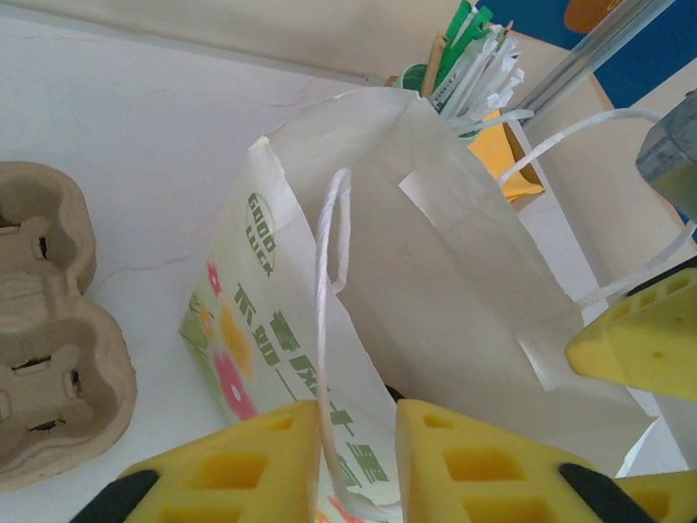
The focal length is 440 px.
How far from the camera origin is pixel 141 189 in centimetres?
42.9

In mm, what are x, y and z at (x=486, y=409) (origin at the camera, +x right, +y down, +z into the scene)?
(96, 103, 303)

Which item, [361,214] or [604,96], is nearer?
[361,214]

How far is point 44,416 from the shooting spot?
28.9 cm

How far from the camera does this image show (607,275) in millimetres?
768

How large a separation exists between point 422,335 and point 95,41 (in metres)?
0.47

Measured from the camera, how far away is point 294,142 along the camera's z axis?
8.50 inches

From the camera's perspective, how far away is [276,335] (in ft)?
0.69

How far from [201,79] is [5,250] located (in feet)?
1.00

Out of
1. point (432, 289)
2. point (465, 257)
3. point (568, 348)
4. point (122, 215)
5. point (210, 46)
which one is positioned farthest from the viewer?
point (210, 46)

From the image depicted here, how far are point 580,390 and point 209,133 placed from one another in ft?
1.45

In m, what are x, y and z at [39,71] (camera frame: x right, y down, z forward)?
(-0.309, -0.190, 0.436)

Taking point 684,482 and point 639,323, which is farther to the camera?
point 639,323

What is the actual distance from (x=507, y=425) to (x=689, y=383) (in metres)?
0.14

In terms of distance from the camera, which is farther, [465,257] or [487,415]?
[487,415]

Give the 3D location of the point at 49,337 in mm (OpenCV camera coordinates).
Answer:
(-200, 51, 292)

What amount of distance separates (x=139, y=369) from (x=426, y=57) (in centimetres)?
61.6

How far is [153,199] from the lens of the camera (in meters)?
0.43

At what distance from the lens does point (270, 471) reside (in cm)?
6.4

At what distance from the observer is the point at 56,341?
299mm

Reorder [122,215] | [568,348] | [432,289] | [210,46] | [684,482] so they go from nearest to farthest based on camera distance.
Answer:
[684,482] < [568,348] < [432,289] < [122,215] < [210,46]

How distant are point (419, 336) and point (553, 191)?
0.66 m

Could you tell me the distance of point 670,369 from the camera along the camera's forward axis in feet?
0.55
